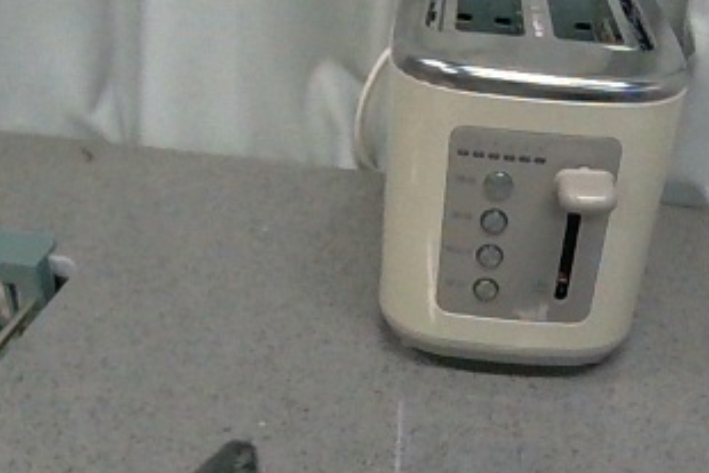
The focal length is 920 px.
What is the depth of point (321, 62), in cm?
72.8
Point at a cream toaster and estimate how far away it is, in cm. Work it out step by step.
Location: (536, 69)
Edge pixels: (386, 151), (667, 169)
Apparent size = √((667 - 386)² + (169 - 151)²) = 282 px
Real size ≈ 14.3 cm
Distance = focal length · real size / apparent size = 920 · 14.3 / 282 = 46.7 cm
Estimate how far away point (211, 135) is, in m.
0.762
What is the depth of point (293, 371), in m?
0.523
